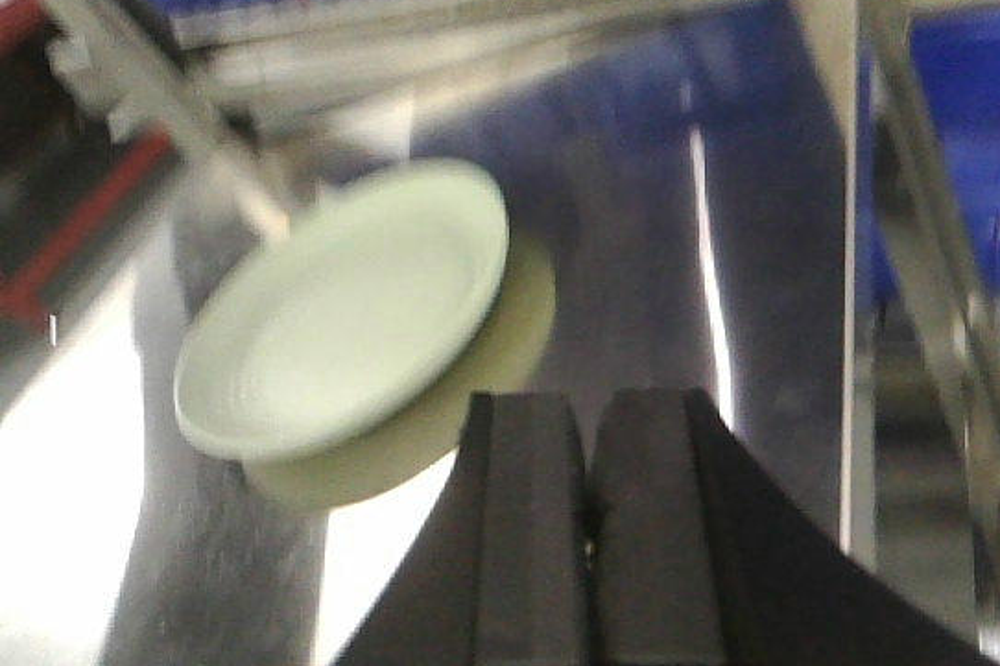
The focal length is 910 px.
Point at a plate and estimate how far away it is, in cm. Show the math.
Location: (338, 320)
Opposite edges: (181, 431), (503, 208)
Apparent size = √((503 - 181)² + (431 - 208)²) = 392 px
Real size ≈ 22.5 cm
Depth = focal length × real size / apparent size = 910 × 22.5 / 392 = 52.2 cm
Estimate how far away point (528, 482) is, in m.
0.097
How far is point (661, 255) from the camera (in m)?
0.509
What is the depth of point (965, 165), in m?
1.145
